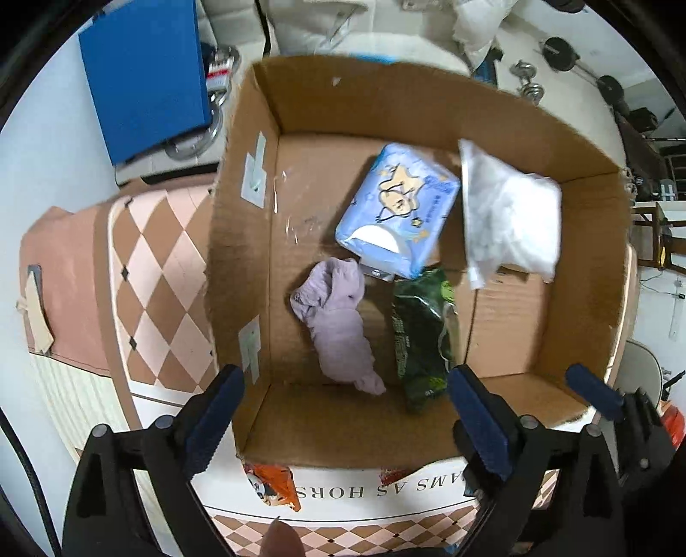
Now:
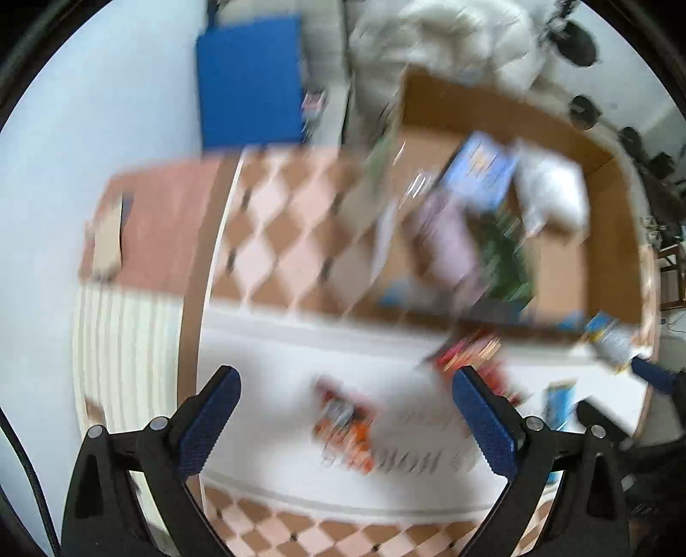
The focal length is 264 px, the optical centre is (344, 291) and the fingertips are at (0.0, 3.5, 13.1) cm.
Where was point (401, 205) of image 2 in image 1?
[282, 272]
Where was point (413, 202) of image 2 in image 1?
[298, 265]
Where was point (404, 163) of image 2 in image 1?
[283, 203]
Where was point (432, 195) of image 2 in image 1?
[321, 262]
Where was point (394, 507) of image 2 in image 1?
[334, 519]
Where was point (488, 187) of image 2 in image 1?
[409, 237]
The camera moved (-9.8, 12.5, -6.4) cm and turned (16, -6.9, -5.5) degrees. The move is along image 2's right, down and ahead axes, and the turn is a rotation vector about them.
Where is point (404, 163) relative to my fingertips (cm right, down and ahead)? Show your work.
Same point in image 1: (283, 203)
Lens distortion: too large to triangulate
Depth by eye ≈ 28.4 cm
Right of the camera ≈ 7.1 cm
Down from the camera ≈ -15.3 cm
From the fingertips = (right, down, depth) − fingertips = (7.1, -15.3, 28.4) − (0.0, 3.5, 13.1) = (7.1, -18.8, 15.3) cm
Between the fingers? no
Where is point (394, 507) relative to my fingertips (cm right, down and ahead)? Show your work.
Same point in image 1: (334, 519)
Lens distortion: too large to triangulate
Depth by eye ≈ 24.0 cm
Right of the camera ≈ 6.1 cm
Down from the camera ≈ 26.7 cm
From the fingertips = (right, down, depth) − fingertips = (6.1, 26.7, 24.0) − (0.0, 3.5, 13.1) = (6.1, 23.2, 10.9) cm
Between the fingers? no
